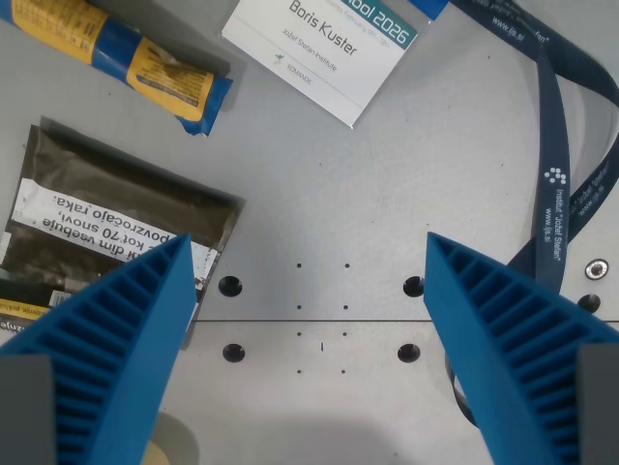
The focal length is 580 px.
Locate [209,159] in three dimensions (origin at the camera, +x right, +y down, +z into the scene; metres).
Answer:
(-0.071, -0.054, 0.402)

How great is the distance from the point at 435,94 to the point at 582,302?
201 millimetres

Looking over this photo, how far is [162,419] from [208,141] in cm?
24.5

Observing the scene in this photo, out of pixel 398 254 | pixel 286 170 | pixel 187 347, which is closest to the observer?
pixel 286 170

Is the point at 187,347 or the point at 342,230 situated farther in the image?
the point at 187,347

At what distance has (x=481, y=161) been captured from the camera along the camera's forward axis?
404 mm

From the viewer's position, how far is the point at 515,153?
0.402 m

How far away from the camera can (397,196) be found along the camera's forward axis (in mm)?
414

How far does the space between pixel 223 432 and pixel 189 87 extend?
11.61 inches

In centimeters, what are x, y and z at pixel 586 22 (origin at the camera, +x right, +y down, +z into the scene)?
(17.0, -13.4, 36.5)

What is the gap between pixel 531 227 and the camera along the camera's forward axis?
42.4cm

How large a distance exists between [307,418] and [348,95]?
10.66 inches

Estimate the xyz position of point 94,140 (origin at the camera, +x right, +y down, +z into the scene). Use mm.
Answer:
(-146, -66, 396)

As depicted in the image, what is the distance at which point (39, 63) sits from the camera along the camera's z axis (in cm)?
37.4

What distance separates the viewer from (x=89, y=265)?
0.421m

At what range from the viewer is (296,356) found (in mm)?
469

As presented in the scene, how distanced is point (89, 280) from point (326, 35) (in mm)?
235

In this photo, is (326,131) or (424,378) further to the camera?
(424,378)

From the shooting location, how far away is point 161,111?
0.388m

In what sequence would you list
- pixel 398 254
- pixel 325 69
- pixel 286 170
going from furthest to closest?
pixel 398 254
pixel 286 170
pixel 325 69

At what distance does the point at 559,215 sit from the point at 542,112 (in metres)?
0.072

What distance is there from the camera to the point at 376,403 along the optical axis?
488 millimetres

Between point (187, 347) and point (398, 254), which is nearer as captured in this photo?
point (398, 254)
